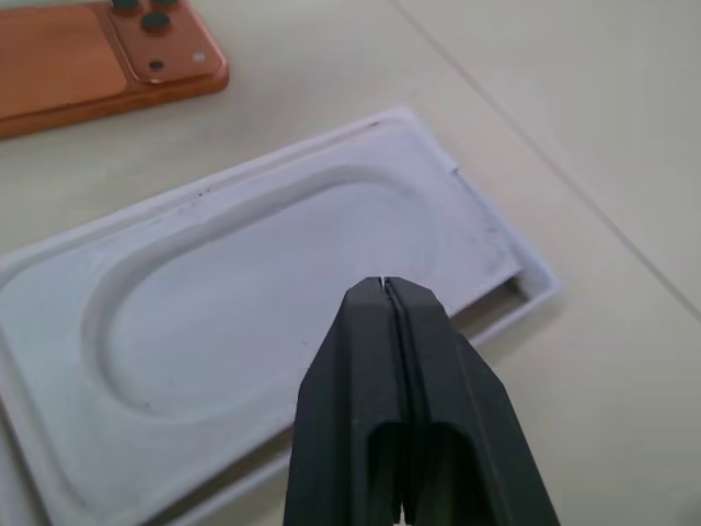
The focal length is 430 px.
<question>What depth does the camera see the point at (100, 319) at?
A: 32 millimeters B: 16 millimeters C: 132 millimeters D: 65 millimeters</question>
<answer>C: 132 millimeters</answer>
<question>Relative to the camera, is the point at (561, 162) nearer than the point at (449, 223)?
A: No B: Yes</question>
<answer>A: No</answer>
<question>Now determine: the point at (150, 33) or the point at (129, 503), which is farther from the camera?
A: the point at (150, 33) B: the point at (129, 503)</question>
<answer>A: the point at (150, 33)</answer>
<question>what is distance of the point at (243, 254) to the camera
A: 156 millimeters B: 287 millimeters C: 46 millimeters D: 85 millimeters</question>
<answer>A: 156 millimeters</answer>
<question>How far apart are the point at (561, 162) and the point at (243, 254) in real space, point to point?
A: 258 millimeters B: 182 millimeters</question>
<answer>B: 182 millimeters</answer>
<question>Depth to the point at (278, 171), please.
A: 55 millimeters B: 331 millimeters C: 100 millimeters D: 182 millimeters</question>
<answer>D: 182 millimeters</answer>
